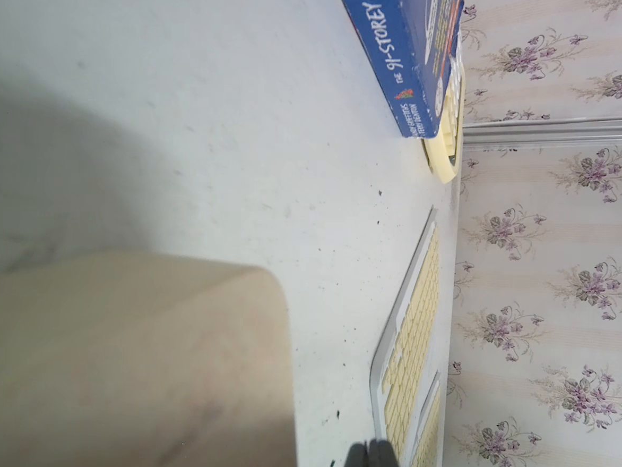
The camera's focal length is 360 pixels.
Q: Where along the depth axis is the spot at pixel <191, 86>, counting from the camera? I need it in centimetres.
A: The camera is 8.2 cm from the spot at pixel <191, 86>.
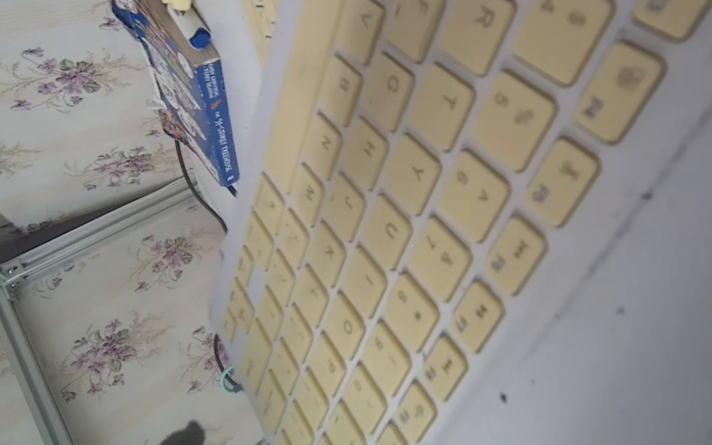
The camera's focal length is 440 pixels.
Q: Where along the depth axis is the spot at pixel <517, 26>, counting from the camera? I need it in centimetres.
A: The camera is 7.3 cm from the spot at pixel <517, 26>.
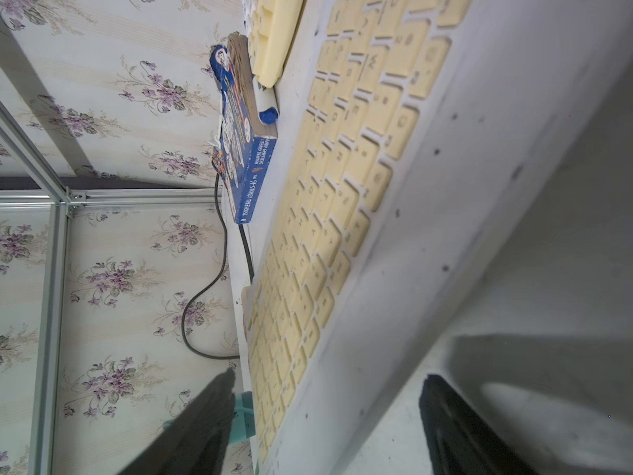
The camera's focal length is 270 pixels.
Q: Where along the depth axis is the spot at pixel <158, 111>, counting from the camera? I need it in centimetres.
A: The camera is 59.4 cm from the spot at pixel <158, 111>.
